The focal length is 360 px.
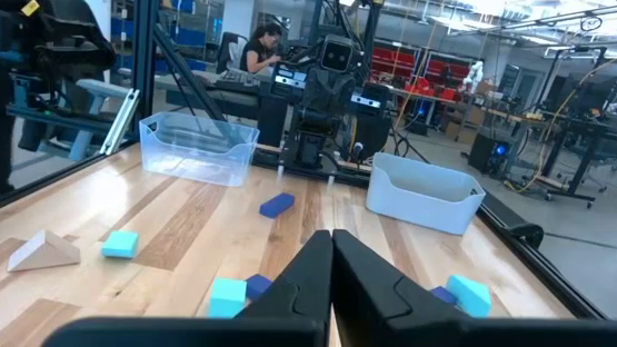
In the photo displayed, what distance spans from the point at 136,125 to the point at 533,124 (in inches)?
187.62

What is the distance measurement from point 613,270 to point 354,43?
132.08 inches

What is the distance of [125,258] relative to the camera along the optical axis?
378 millimetres

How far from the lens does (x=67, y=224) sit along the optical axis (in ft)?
1.358

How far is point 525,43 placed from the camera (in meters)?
4.344

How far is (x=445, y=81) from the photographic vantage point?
4744 mm

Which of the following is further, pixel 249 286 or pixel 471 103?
pixel 471 103

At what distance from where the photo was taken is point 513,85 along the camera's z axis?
443.7 cm

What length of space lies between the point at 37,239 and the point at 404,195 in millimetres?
516

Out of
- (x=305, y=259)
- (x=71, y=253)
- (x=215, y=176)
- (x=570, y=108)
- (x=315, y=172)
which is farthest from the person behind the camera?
(x=570, y=108)

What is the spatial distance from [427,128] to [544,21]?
1739mm

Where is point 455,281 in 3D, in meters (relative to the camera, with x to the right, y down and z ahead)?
(0.174, 0.129, 0.428)

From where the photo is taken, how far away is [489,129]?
4596mm

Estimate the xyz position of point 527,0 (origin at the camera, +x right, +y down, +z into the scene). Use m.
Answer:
(2.530, -1.998, 4.272)

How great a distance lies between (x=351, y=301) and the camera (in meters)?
0.078

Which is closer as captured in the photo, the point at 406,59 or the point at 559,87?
the point at 559,87

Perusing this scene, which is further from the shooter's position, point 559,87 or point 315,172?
point 559,87

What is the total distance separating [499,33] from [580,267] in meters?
2.930

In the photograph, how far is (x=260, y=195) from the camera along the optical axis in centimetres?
62.2

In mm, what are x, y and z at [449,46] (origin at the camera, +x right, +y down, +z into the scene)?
(1781, -1607, 4645)

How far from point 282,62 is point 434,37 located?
4.717m

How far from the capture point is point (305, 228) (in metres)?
0.537

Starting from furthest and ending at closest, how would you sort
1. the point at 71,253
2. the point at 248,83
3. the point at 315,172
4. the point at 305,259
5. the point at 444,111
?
the point at 444,111
the point at 248,83
the point at 315,172
the point at 71,253
the point at 305,259
